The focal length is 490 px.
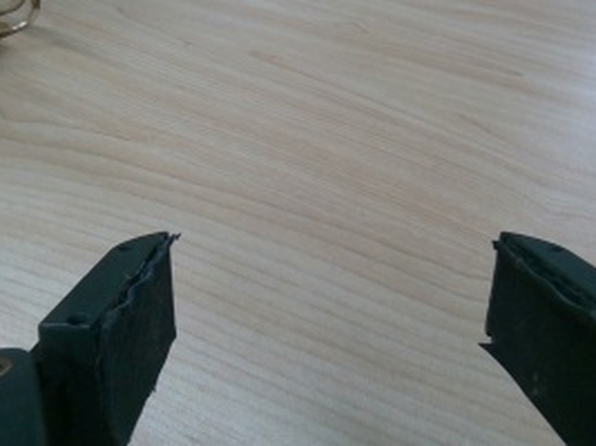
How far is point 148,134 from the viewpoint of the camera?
0.22m

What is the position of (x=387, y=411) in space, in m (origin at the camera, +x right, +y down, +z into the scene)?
(0.027, 0.057, 0.146)

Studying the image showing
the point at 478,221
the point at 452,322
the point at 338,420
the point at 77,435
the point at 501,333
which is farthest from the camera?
the point at 478,221

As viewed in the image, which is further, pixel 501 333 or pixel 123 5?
pixel 123 5

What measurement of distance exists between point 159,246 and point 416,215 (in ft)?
0.43

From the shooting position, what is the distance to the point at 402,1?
0.33 m

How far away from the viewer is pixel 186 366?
15.0 centimetres

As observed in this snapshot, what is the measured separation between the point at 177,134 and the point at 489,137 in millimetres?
149

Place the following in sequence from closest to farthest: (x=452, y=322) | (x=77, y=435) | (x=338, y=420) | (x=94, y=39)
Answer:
(x=77, y=435) < (x=338, y=420) < (x=452, y=322) < (x=94, y=39)

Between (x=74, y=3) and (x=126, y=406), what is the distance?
0.952 feet

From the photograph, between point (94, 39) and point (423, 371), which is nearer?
point (423, 371)

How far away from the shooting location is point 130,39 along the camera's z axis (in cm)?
26.9

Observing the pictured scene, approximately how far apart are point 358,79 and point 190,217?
12.7 cm

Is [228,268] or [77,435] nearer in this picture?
[77,435]

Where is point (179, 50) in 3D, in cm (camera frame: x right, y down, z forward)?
(-6.5, -9.5, 26.6)

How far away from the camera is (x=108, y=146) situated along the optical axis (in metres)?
0.21

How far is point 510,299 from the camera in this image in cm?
9.1

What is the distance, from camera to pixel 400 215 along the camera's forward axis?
199 millimetres

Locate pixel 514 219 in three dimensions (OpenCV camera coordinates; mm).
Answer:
(90, -1, 203)

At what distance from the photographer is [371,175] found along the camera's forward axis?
0.21 meters

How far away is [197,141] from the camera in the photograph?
21.8 centimetres

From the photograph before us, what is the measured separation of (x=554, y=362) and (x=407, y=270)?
0.336 ft

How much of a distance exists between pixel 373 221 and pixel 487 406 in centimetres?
7.9
